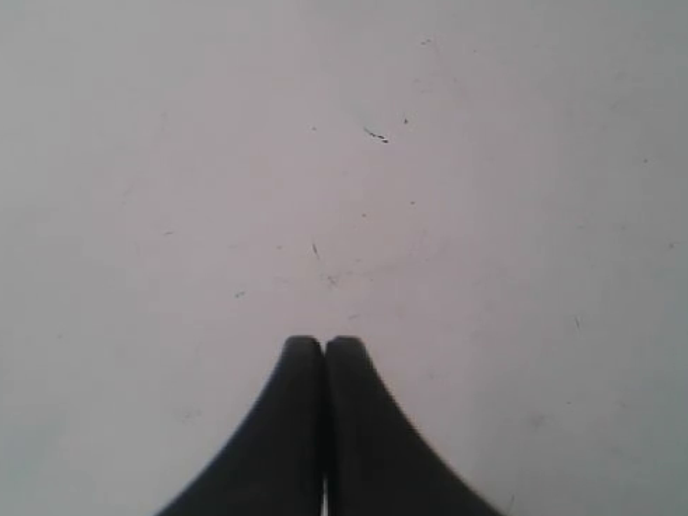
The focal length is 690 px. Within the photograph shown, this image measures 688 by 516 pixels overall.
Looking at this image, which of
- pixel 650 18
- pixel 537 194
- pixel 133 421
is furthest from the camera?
pixel 650 18

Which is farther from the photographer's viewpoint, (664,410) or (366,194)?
(366,194)

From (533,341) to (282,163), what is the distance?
138 millimetres

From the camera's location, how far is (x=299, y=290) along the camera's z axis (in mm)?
275

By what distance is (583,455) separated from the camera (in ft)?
0.78

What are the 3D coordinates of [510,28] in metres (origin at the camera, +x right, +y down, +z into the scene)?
(0.090, -0.124, 0.372)

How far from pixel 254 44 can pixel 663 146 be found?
8.45 inches

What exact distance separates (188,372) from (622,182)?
19.9 cm

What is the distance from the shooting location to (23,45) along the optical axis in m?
0.39

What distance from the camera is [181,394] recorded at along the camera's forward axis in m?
0.25

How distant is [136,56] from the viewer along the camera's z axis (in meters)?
0.38

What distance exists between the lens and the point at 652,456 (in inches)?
9.35

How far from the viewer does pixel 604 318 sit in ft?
0.86

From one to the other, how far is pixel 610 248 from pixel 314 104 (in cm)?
15.5

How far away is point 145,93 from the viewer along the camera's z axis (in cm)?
35.5

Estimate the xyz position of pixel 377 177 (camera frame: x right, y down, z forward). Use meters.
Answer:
(0.015, -0.037, 0.313)

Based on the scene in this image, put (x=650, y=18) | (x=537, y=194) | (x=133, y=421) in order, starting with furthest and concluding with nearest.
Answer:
(x=650, y=18) → (x=537, y=194) → (x=133, y=421)

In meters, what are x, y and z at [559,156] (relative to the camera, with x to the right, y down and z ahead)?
(0.098, -0.046, 0.316)

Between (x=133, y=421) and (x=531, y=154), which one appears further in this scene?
(x=531, y=154)

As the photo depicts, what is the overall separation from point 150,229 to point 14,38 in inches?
7.26

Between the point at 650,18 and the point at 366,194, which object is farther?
the point at 650,18

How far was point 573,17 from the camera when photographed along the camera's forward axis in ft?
1.23

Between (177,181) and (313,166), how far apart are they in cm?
6.3
